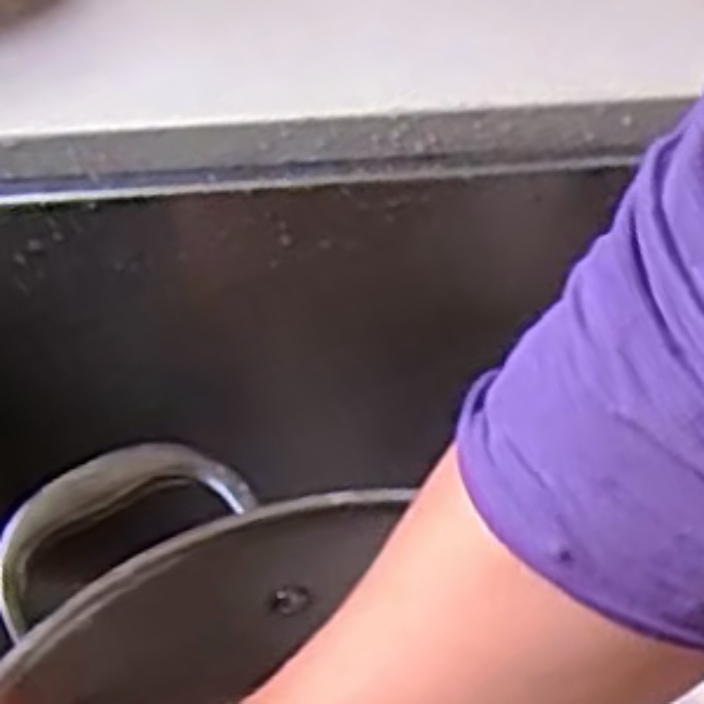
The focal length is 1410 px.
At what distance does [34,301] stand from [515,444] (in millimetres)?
245

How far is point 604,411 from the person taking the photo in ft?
0.996

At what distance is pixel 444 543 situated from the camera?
0.334 m

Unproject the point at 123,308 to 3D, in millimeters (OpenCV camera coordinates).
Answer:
(-83, -16, 518)

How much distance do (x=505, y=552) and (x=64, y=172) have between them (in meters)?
0.237

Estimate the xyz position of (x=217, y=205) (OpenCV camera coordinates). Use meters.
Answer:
(-0.046, -0.050, 0.485)

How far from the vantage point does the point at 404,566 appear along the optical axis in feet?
1.145

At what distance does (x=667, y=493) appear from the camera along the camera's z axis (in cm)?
30.3

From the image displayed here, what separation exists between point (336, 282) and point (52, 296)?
0.103m

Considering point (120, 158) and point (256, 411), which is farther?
point (256, 411)

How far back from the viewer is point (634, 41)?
682 mm

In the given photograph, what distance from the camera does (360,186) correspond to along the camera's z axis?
47.9 cm

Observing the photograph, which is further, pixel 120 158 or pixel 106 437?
pixel 106 437

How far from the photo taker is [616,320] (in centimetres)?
30.9

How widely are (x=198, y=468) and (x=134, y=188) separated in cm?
10.7

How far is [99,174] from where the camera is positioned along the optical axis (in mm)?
487

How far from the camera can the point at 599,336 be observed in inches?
12.31

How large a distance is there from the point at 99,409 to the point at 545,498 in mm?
274

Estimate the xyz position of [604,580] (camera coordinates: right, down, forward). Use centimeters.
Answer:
(5.6, 5.1, 31.2)

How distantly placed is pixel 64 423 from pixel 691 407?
0.317 m
